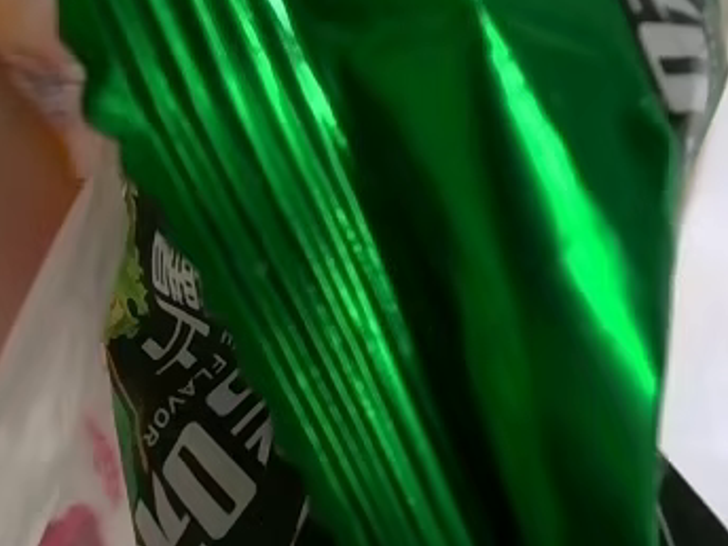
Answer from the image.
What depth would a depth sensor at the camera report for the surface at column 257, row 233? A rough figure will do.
Roughly 62 mm
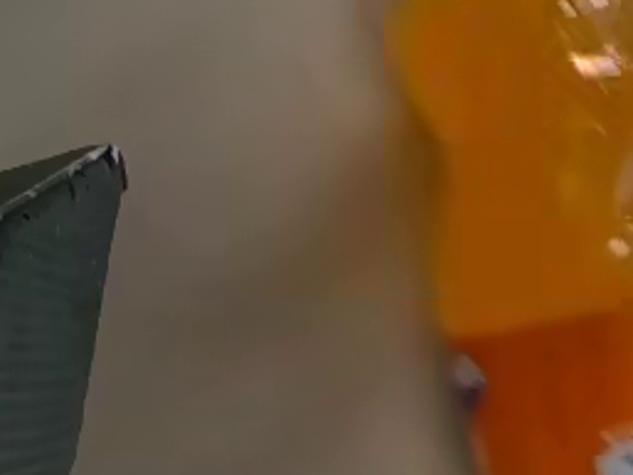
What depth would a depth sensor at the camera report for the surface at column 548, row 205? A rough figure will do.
Roughly 135 mm
